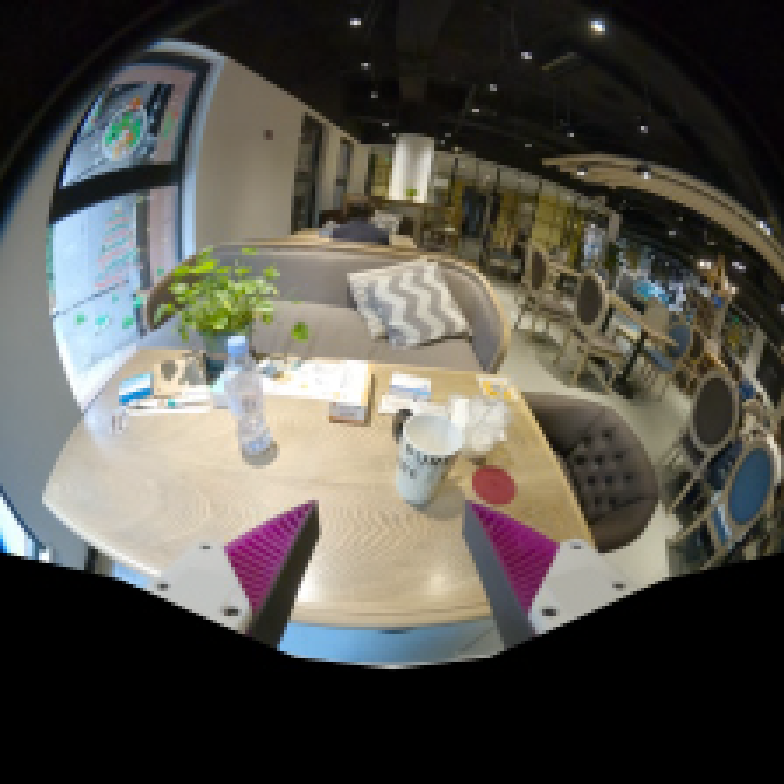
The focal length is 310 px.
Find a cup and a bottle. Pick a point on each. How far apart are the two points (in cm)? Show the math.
Cup: pixel (421, 453), depth ≈ 40.6 cm
Bottle: pixel (243, 386), depth ≈ 41.8 cm
Difference across the image ≈ 27.8 cm
Depth difference = 41.8 − 40.6 = 1.2 cm
Straight-line distance = √(difference across the image² + depth difference²) = √(27.8² + 1.2²) = 27.8 cm
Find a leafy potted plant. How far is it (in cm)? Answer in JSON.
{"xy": [215, 299], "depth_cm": 57.9}
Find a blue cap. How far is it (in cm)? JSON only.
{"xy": [239, 344], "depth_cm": 40.3}
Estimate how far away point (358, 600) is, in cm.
33.6
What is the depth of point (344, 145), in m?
4.292
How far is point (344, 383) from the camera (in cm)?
63.5
